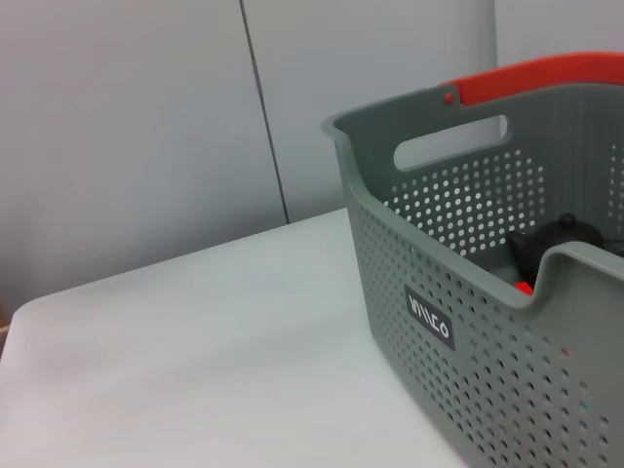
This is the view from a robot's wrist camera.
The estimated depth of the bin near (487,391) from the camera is 30.8 cm.
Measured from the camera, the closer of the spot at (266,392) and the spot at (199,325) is the spot at (266,392).
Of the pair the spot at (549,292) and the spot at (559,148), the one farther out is the spot at (559,148).
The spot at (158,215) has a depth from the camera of 79.0 cm.
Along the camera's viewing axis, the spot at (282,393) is 46.7 cm out.
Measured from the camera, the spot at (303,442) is 41.6 cm away.
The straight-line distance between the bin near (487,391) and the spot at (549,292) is 9.5 cm.
